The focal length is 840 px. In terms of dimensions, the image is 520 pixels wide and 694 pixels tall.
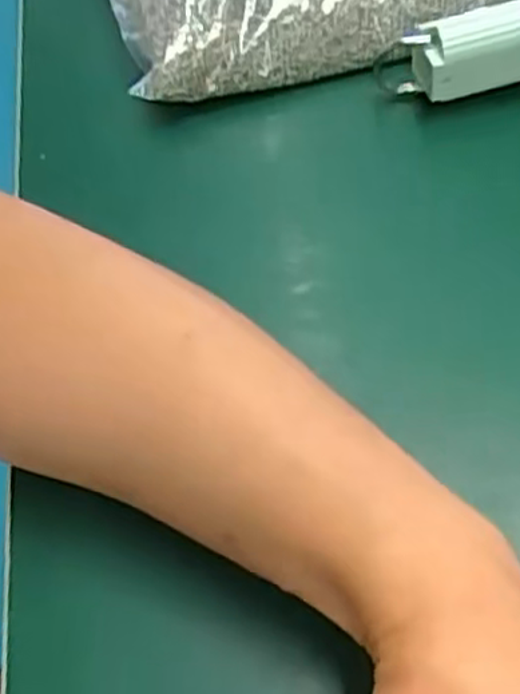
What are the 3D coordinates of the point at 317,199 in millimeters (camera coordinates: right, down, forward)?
(36, -88, 523)

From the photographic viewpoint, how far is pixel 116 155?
541mm

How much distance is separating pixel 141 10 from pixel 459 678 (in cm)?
38.4

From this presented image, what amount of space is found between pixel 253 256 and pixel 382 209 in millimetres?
95

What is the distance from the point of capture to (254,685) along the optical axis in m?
0.316

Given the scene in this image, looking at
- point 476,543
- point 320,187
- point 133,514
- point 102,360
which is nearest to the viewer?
point 476,543

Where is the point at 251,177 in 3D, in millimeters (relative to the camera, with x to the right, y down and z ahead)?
(-4, -98, 514)

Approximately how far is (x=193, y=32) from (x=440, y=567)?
315 mm

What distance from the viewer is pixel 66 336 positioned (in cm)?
28.6

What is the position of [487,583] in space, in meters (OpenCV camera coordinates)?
(0.068, 0.071, 0.241)

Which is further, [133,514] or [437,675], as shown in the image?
[133,514]

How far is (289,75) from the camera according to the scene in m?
0.462

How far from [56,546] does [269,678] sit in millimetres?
100

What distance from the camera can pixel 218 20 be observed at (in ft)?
1.481

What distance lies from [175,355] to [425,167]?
10.29 inches

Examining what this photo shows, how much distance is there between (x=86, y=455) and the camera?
306mm

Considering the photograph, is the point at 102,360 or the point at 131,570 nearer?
the point at 102,360

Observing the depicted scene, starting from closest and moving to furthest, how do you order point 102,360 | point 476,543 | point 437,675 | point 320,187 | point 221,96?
point 437,675 → point 476,543 → point 102,360 → point 221,96 → point 320,187

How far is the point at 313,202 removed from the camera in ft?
1.720

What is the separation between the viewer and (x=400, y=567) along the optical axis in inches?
9.29

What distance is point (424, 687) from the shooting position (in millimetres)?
219

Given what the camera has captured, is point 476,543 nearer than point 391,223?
Yes

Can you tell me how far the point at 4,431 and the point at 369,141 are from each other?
0.273 m
